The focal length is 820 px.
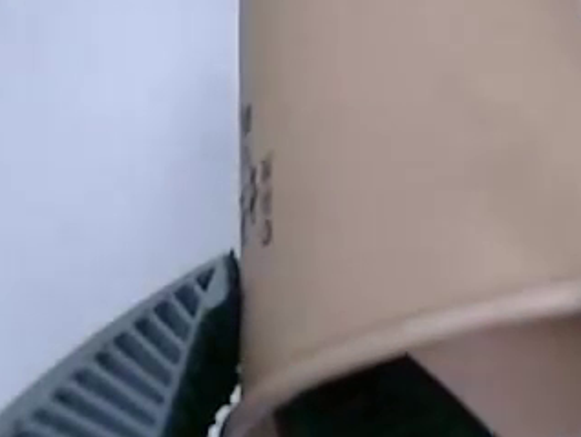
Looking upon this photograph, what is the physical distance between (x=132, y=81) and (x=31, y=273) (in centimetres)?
10.3

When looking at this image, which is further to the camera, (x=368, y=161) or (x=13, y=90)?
(x=13, y=90)

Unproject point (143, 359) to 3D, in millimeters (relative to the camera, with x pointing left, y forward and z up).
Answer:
(19, 107, -18)

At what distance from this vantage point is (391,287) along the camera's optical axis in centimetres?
9.7

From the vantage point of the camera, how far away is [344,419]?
103mm

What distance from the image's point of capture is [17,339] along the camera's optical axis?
384mm

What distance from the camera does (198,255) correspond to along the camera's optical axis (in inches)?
13.12

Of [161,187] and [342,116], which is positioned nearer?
[342,116]

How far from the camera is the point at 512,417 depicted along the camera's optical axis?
15.7 cm

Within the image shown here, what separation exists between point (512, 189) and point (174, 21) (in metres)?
0.247

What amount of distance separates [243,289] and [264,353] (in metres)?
0.017

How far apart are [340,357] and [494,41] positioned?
1.95 inches

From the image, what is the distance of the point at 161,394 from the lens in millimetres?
102

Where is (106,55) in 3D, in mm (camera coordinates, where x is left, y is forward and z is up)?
(77, 341, 68)

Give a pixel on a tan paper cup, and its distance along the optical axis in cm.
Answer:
(454, 150), 10.3 cm

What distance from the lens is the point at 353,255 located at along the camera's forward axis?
0.102m

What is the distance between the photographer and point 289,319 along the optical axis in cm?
10.6

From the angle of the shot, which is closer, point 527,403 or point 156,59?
point 527,403
